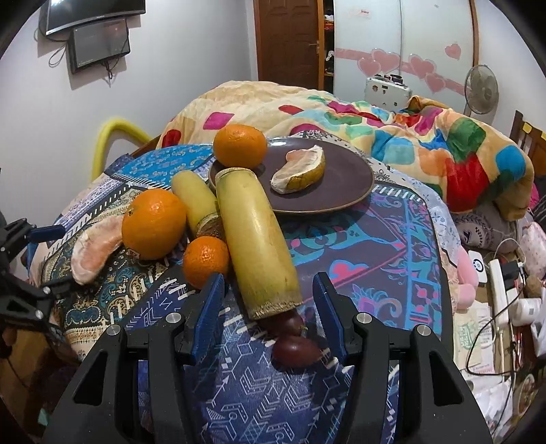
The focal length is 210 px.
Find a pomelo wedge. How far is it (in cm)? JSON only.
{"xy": [300, 171], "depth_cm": 21.5}
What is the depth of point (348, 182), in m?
0.23
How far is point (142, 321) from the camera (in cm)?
12.1
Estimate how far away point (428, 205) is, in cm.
36.8
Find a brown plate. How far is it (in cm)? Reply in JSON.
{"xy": [348, 191], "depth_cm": 21.1}
